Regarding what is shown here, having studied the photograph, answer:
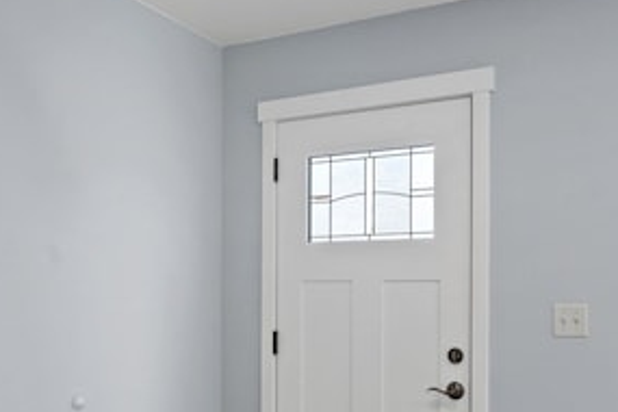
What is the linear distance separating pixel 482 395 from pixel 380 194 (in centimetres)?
96

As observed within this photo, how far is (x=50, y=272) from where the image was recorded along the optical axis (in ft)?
7.89

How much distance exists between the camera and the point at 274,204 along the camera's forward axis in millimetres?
3071

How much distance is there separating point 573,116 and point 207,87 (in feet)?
5.54

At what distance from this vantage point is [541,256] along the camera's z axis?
2.42 meters

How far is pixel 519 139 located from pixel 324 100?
0.89m

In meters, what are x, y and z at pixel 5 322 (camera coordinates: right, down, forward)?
(-1.00, 0.40, 2.23)

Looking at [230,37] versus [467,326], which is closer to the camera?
[467,326]

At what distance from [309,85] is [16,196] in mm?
1338

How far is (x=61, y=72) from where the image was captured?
8.30ft

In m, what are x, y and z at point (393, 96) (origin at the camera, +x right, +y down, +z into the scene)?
(0.37, -0.45, 2.80)

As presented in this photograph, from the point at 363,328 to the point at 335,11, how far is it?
1356mm

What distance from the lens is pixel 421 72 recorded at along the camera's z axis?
9.09 ft

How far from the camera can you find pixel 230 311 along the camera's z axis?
124 inches

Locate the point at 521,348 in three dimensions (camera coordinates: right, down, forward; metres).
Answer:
(0.83, 0.55, 2.41)

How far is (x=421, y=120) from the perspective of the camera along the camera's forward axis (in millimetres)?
2756

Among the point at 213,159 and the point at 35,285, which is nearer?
the point at 35,285

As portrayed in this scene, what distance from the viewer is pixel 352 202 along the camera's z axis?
2.89 metres

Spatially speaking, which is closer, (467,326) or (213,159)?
(467,326)

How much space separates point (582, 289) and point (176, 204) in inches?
69.6

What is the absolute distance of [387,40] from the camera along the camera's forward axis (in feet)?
9.43
